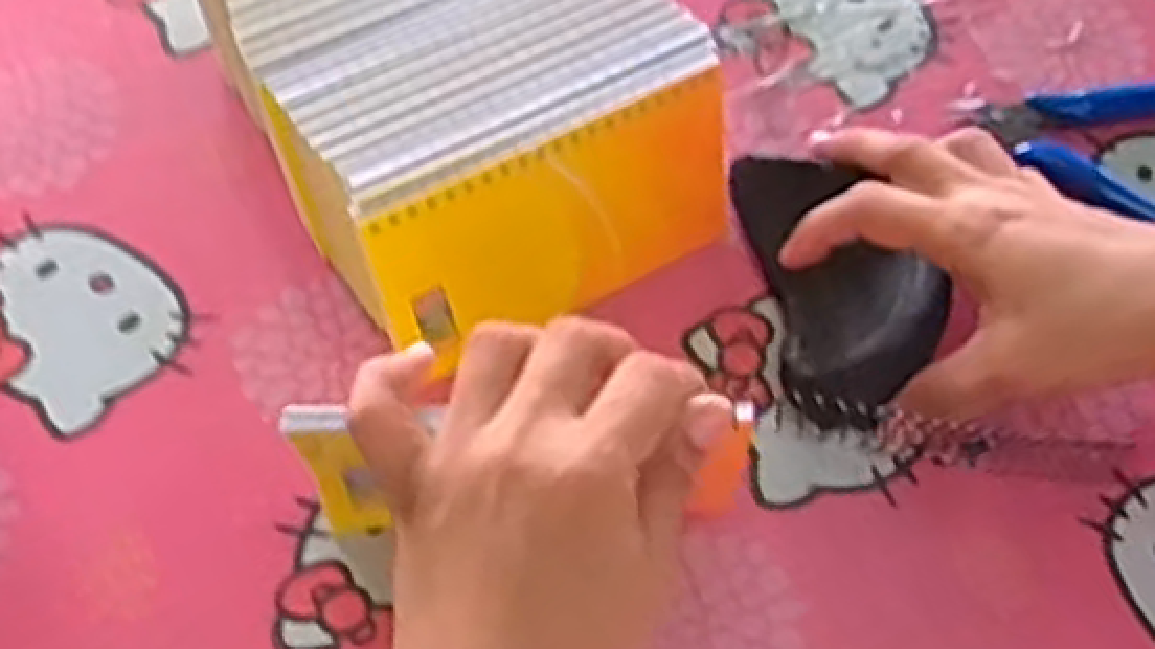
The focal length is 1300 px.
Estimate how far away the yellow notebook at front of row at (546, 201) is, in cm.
44.2
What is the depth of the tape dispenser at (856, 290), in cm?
45.9
